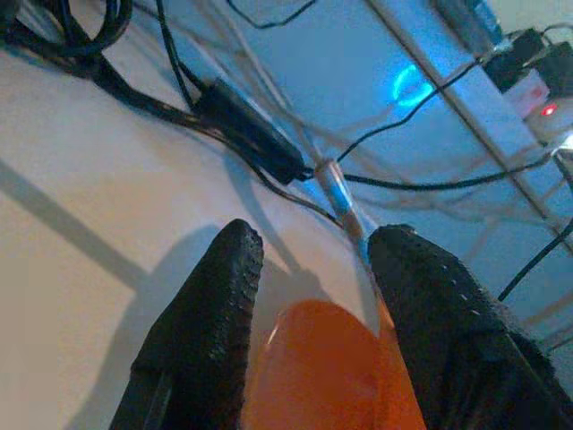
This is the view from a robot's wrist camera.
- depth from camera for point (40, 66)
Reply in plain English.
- Point (40, 66) sits 21.5 cm from the camera.
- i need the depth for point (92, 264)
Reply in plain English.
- From the look of it, point (92, 264) is 14.7 cm from the camera.
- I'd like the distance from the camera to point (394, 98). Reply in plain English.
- The depth of point (394, 98) is 40.7 cm.
